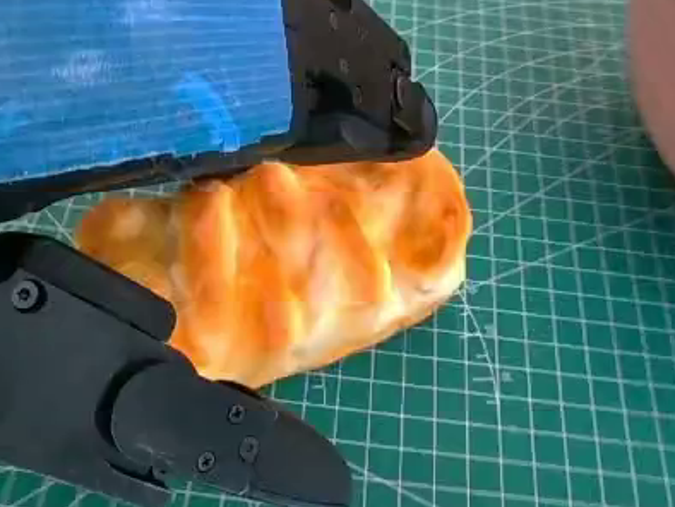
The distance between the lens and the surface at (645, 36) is 21.1 cm.
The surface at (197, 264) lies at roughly 15.0 cm from the camera.
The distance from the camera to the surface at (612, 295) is 23.1 cm.
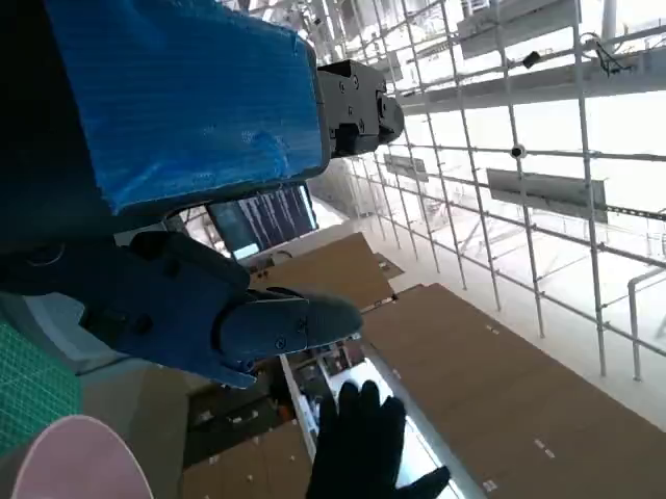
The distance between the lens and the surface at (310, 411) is 280.8 cm.
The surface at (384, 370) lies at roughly 283.8 cm from the camera.
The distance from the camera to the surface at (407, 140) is 443.2 cm.
